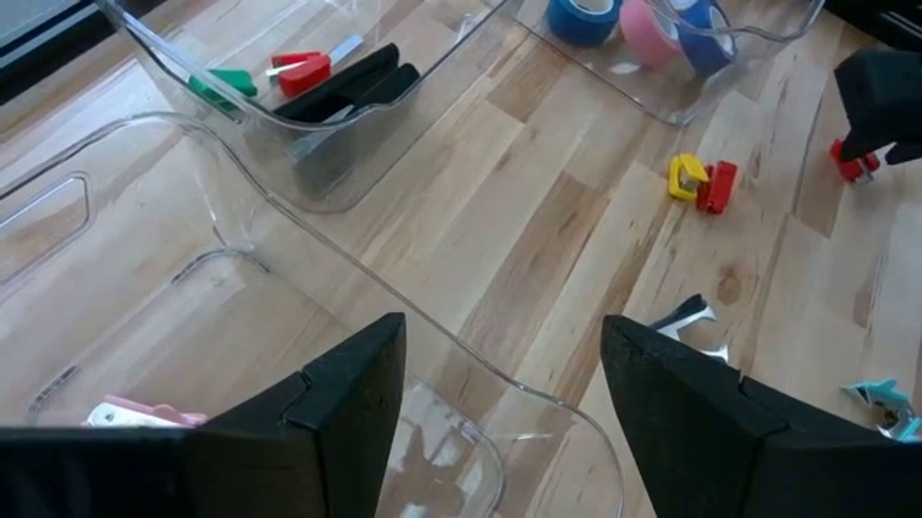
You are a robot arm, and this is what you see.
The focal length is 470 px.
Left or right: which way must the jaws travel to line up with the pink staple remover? left
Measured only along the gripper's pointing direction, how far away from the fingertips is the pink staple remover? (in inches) 3.9
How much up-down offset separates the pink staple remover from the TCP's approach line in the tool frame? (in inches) down 3.8
